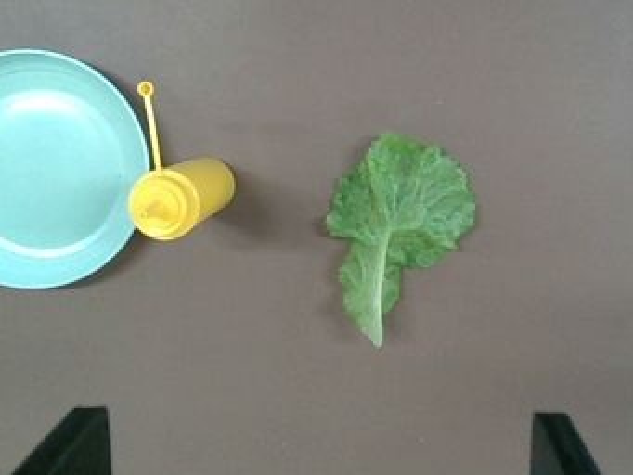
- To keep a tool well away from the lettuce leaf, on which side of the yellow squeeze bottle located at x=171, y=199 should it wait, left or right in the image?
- left
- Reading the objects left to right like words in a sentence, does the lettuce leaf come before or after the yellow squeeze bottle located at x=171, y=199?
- after
